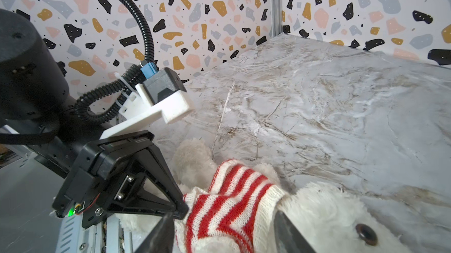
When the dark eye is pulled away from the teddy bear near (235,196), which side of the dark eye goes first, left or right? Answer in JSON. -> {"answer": "right"}
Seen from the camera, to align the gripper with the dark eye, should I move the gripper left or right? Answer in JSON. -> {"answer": "right"}
